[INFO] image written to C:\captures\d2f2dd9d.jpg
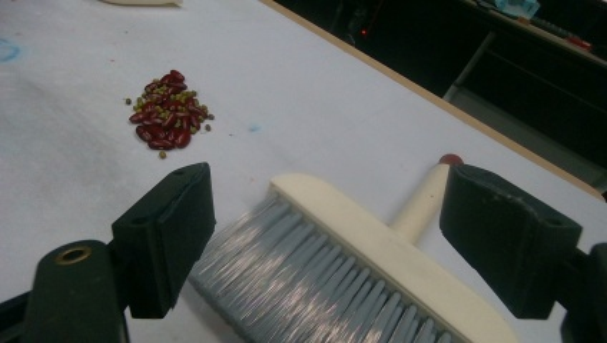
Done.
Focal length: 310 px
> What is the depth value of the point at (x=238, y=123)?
25.6 cm
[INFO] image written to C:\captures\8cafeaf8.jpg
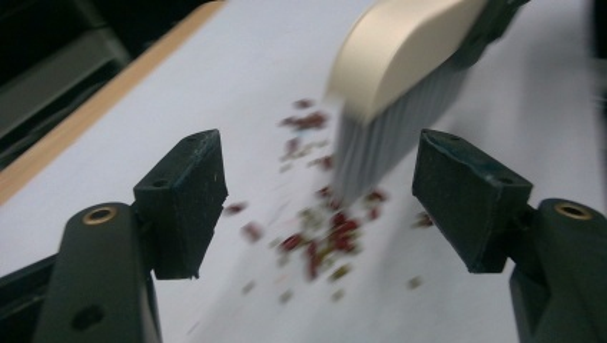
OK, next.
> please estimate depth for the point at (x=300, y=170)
26.0 cm
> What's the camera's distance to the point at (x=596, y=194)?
20.1 cm
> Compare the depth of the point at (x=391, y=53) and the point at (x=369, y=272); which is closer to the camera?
the point at (x=391, y=53)
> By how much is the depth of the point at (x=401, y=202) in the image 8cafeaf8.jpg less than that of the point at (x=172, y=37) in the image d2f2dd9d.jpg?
10.7 cm
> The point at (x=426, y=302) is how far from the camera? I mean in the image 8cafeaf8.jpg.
18.2 cm
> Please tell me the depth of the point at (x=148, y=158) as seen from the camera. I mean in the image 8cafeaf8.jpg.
30.9 cm
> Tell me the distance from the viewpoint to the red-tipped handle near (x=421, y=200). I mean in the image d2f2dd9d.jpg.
24.5 cm
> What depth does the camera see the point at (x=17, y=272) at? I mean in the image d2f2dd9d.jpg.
13.1 cm
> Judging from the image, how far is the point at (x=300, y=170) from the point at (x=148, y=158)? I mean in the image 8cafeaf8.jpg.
16.1 cm
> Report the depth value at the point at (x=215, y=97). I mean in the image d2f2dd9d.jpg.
27.3 cm
